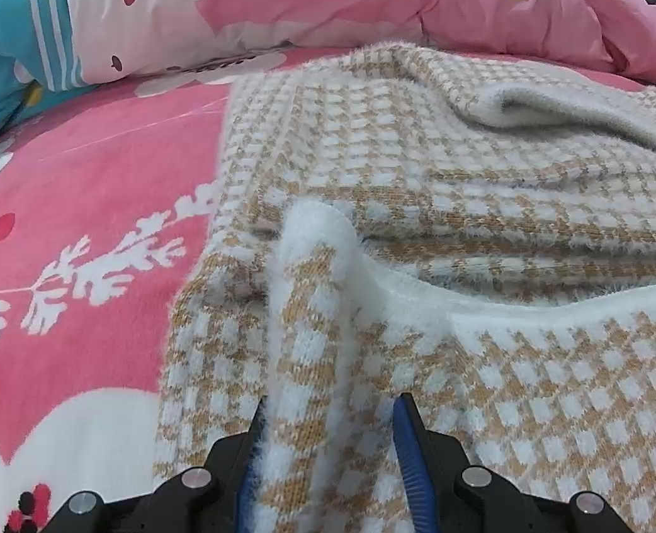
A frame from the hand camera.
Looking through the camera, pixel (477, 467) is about 0.072 m away.
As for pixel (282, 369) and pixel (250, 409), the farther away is pixel (250, 409).
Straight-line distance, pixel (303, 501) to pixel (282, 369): 0.032 m.
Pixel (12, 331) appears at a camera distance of 0.158 m.
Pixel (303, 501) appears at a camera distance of 0.072 m.
